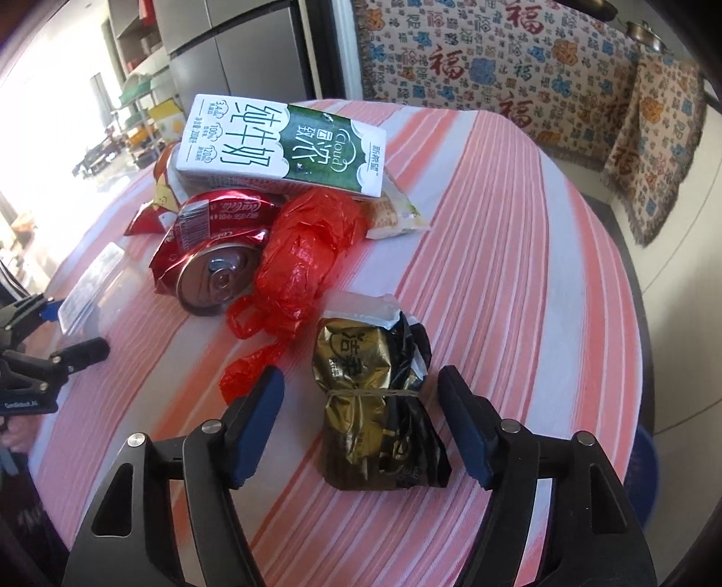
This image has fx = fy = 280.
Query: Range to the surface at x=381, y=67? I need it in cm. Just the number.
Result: 69.8
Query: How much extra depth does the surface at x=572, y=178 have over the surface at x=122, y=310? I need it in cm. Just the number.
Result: 56.8
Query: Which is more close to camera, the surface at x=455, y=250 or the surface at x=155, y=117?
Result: surface at x=455, y=250
